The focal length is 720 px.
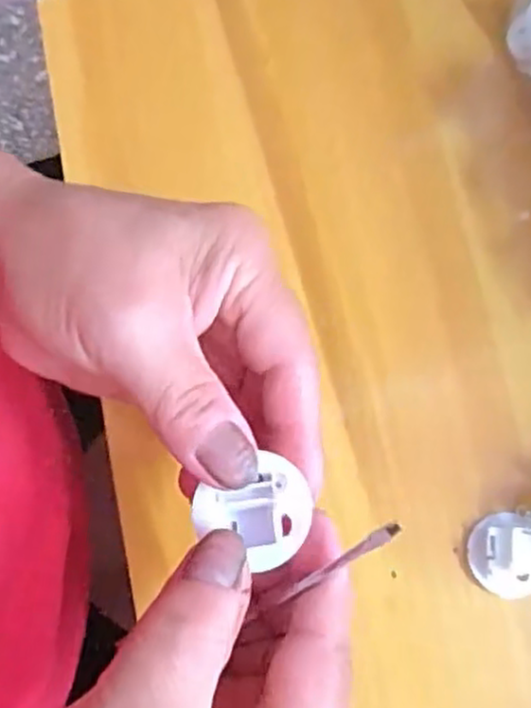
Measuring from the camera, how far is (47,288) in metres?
0.19

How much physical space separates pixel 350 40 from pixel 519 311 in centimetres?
15.7

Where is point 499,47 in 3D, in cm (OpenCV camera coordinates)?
(11.5, -15.0, 35.7)

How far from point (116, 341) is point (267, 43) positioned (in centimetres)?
23.2

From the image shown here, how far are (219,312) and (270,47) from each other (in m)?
0.20

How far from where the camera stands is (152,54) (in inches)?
14.12

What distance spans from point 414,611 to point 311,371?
140 mm

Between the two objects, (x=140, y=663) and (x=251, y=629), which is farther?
(x=251, y=629)

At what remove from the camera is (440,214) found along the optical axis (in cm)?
34.1

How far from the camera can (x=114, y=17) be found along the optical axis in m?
0.36

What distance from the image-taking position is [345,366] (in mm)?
318

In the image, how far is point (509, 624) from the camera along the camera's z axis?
0.29 m

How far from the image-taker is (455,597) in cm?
29.4

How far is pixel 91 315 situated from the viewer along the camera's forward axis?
0.19 m

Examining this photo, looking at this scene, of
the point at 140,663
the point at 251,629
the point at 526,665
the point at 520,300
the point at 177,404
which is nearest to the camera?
the point at 140,663

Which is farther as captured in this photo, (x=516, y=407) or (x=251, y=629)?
(x=516, y=407)

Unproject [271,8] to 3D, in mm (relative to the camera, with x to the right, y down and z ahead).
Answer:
(3, -171, 364)

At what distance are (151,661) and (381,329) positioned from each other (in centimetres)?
19.5

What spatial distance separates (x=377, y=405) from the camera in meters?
0.31

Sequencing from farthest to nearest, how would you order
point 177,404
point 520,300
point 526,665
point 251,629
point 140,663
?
1. point 520,300
2. point 526,665
3. point 251,629
4. point 177,404
5. point 140,663

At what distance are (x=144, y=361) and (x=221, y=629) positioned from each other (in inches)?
2.76

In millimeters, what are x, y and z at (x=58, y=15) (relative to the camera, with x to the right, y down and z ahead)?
(-100, -164, 356)

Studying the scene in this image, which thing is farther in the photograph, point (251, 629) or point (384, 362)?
point (384, 362)
